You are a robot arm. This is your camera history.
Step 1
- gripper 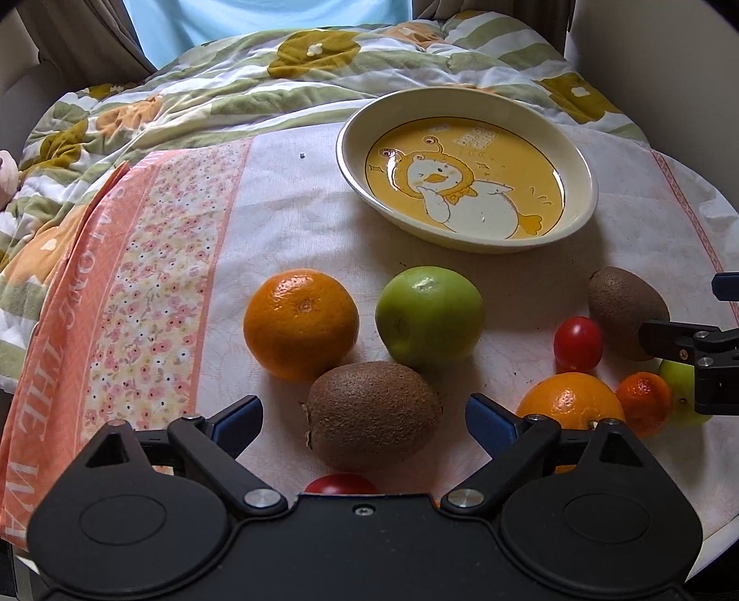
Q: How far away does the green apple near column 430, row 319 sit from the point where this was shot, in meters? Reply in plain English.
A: The scene depth at the green apple near column 430, row 319 is 0.154 m.
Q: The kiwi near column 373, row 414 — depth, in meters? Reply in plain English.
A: Relative to the camera, the kiwi near column 373, row 414 sits at a depth of 0.143 m.
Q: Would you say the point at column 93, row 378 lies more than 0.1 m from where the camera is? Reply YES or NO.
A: YES
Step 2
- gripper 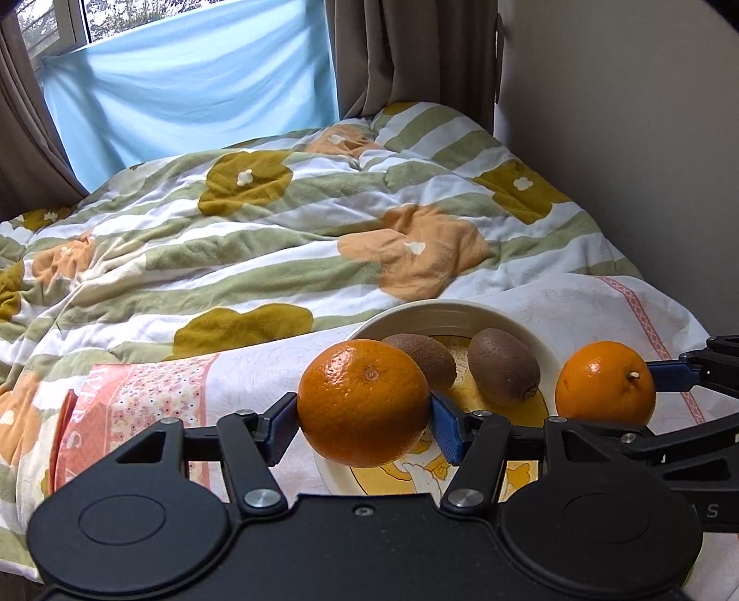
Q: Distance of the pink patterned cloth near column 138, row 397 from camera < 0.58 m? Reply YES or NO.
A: YES
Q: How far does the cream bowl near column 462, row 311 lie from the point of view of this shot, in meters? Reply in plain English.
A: In this image, the depth of the cream bowl near column 462, row 311 is roughly 0.284 m.
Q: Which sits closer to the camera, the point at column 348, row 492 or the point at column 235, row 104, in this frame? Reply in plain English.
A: Comparing the point at column 348, row 492 and the point at column 235, row 104, the smaller distance from the camera belongs to the point at column 348, row 492.
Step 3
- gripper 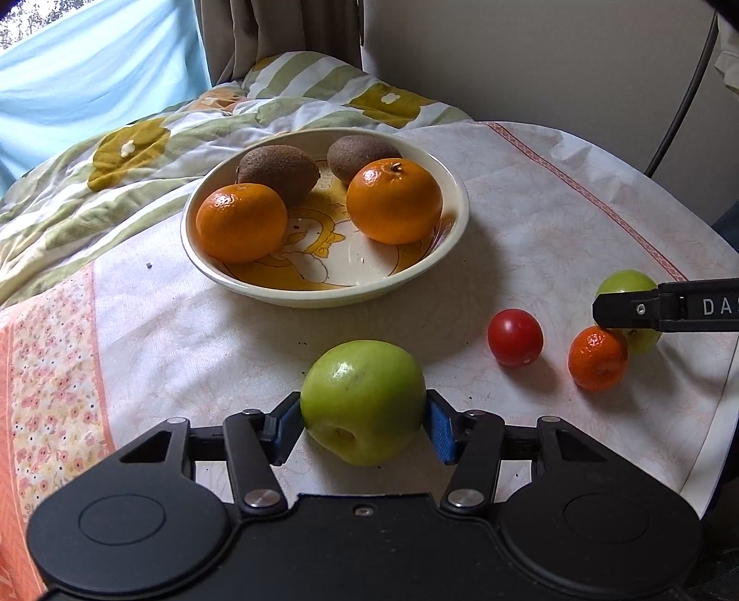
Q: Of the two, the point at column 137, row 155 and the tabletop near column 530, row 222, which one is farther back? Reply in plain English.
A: Of the point at column 137, row 155 and the tabletop near column 530, row 222, the camera is farther from the point at column 137, row 155.
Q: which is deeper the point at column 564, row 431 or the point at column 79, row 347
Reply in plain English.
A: In terms of distance to the camera, between the point at column 564, row 431 and the point at column 79, row 347 the larger belongs to the point at column 79, row 347.
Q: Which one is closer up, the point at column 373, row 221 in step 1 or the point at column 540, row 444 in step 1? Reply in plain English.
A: When the point at column 373, row 221 in step 1 and the point at column 540, row 444 in step 1 are compared by distance to the camera, the closer is the point at column 540, row 444 in step 1.
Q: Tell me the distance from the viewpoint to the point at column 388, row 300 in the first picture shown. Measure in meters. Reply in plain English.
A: The point at column 388, row 300 in the first picture shown has a depth from the camera of 0.165 m.
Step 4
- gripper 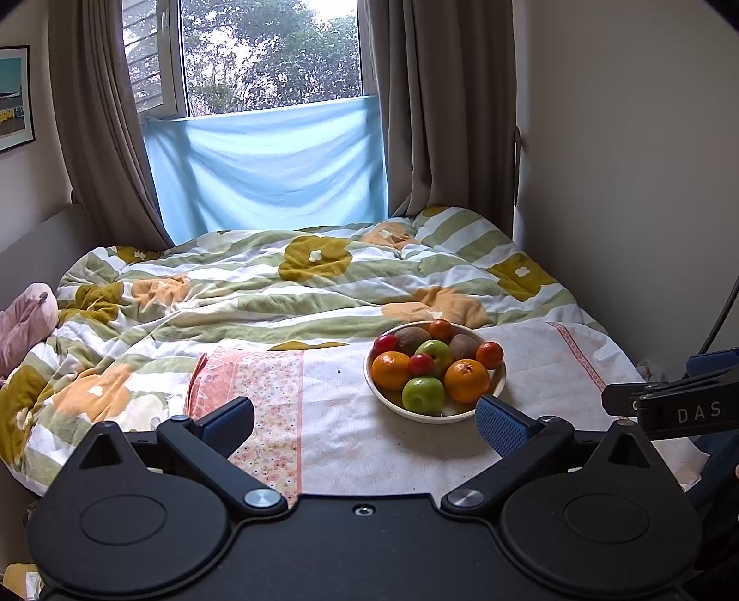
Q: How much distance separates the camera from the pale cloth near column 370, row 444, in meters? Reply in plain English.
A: The distance between the camera and the pale cloth near column 370, row 444 comes out to 0.413 m.
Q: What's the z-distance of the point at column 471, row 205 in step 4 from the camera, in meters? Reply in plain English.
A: The z-distance from the camera to the point at column 471, row 205 in step 4 is 1.500 m.
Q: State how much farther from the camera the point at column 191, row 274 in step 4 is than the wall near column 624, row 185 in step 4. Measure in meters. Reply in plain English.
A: Compared with the wall near column 624, row 185 in step 4, the point at column 191, row 274 in step 4 is farther from the lens by 0.370 m.
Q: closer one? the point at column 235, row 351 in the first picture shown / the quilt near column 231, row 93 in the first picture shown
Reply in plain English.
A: The nearer to the camera, of the point at column 235, row 351 in the first picture shown and the quilt near column 231, row 93 in the first picture shown, is the point at column 235, row 351 in the first picture shown.
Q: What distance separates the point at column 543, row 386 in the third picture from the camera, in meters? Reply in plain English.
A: The point at column 543, row 386 in the third picture appears at a camera distance of 0.179 m.
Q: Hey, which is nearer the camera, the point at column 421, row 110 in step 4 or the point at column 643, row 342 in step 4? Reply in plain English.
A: Between the point at column 421, row 110 in step 4 and the point at column 643, row 342 in step 4, the one closer to the camera is the point at column 643, row 342 in step 4.
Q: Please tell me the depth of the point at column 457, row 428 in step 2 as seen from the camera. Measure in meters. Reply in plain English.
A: The point at column 457, row 428 in step 2 sits 0.105 m from the camera.
